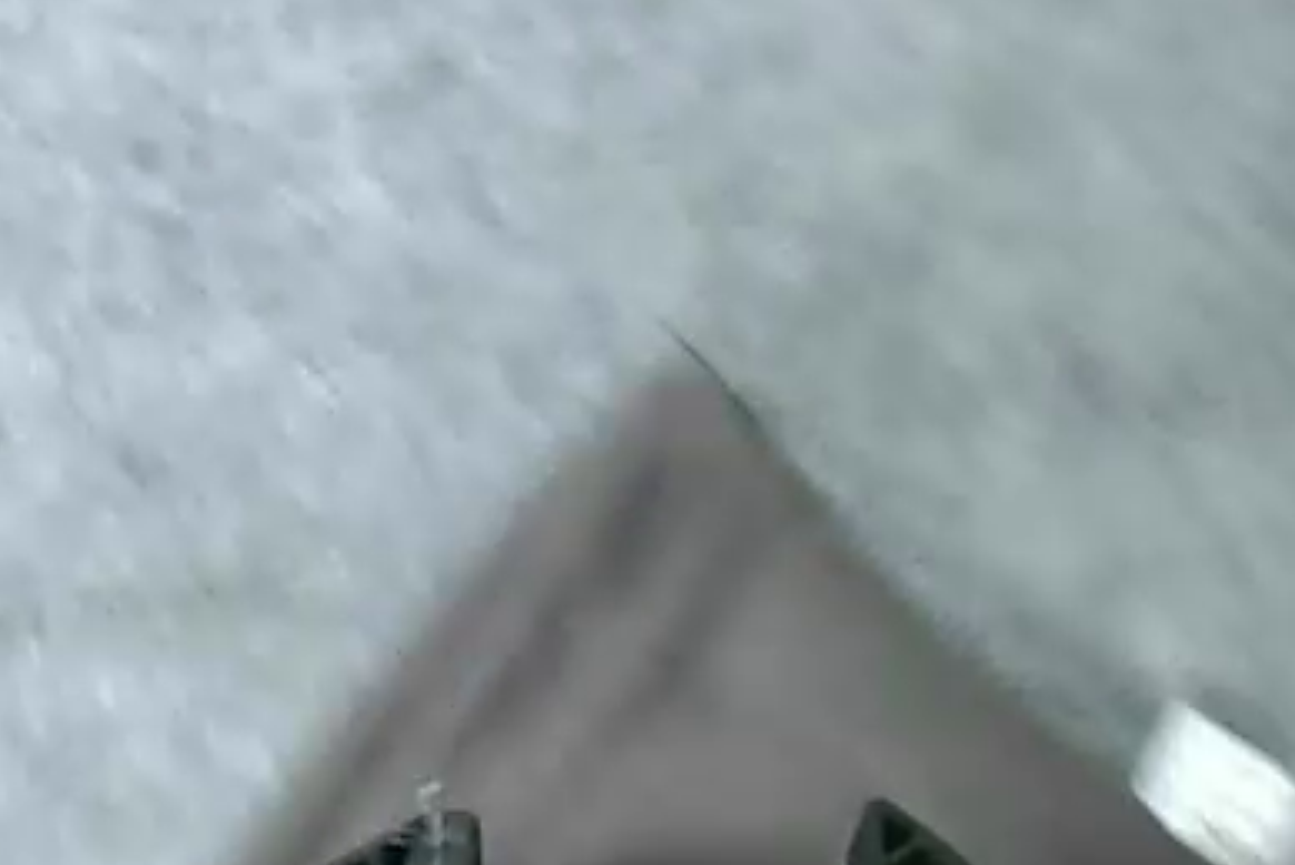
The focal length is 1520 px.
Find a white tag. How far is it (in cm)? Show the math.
Position in the image: (1223, 796)
Endpoints: (1187, 847), (1258, 750)
Size in the image = √((1258 - 1187)² + (847 - 750)²) = 120 px
Real size ≈ 1.3 cm
Depth = focal length × real size / size in the image = 1520 × 1.3 / 120 = 16.5 cm
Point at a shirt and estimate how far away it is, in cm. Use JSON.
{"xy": [662, 669], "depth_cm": 16.9}
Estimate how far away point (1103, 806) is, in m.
0.167
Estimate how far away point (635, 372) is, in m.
0.160
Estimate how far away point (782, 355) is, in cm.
15.8
